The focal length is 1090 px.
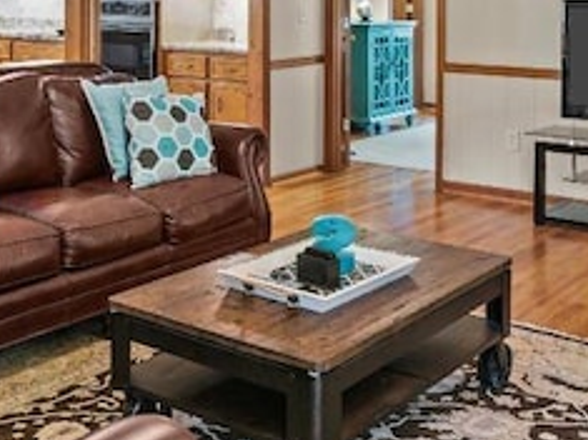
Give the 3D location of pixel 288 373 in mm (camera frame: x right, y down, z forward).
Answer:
(-16, 390, 2805)

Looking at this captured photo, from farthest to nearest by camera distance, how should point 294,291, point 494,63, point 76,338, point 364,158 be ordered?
point 364,158, point 494,63, point 76,338, point 294,291

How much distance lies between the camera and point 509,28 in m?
7.18

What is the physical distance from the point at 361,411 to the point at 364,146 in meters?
6.57

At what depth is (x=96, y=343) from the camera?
4.14m

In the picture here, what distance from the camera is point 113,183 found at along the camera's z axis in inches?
183

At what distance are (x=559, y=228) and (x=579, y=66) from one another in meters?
0.94

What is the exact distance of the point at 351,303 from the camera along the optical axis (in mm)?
3215

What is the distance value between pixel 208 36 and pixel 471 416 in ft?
17.7

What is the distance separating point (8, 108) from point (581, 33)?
3567 millimetres

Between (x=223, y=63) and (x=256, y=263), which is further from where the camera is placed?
(x=223, y=63)

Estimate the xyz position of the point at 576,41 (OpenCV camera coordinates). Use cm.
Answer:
(160, -103, 657)

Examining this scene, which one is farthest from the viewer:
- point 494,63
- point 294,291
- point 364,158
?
point 364,158

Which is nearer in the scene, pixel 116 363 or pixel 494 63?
pixel 116 363

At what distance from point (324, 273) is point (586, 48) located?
12.6ft

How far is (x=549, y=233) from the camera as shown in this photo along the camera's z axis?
21.1 feet

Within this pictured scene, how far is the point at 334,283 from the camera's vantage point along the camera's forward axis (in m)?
3.22

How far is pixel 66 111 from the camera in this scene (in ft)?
15.4

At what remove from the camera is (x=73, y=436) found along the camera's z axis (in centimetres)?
330

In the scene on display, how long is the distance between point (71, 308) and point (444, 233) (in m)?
2.84

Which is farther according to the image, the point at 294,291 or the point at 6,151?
the point at 6,151

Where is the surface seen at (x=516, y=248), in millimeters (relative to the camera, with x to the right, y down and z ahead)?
(1163, 152, 6047)

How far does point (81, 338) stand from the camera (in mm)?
4201
